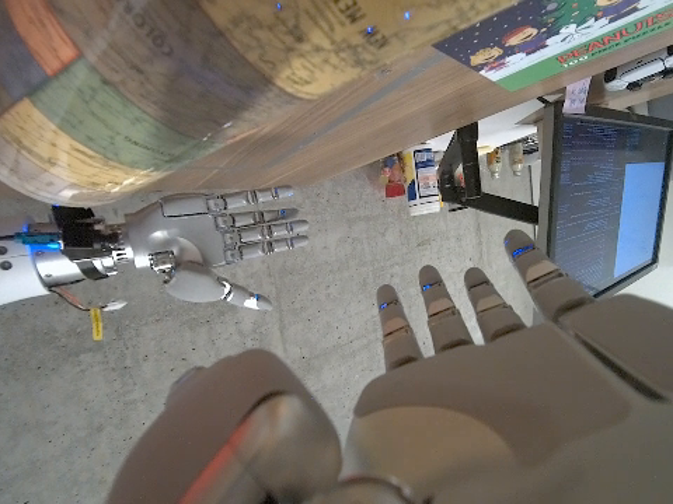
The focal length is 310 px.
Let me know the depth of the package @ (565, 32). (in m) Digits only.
0.18
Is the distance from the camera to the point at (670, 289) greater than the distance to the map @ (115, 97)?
yes
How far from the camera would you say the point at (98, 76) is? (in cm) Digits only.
13
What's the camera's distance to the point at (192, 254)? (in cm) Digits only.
46
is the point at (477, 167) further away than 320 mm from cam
yes
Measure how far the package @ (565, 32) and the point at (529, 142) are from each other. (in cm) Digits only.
146
